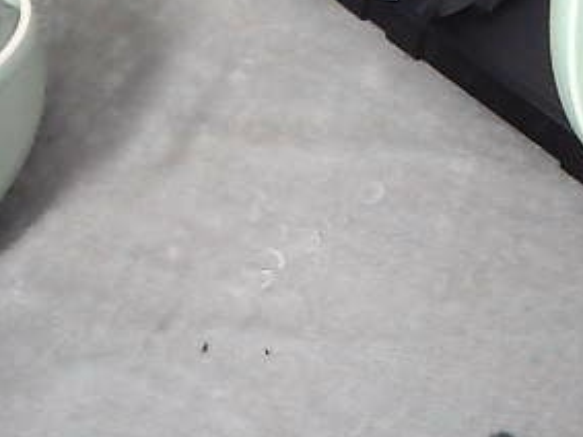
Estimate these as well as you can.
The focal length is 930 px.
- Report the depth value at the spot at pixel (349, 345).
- 42.7 cm
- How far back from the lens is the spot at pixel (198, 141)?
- 49.9 cm
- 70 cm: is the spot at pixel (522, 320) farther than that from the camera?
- No
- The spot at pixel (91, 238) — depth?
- 46.4 cm
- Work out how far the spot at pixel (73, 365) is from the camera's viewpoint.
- 42.3 cm
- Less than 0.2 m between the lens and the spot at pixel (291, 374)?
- No
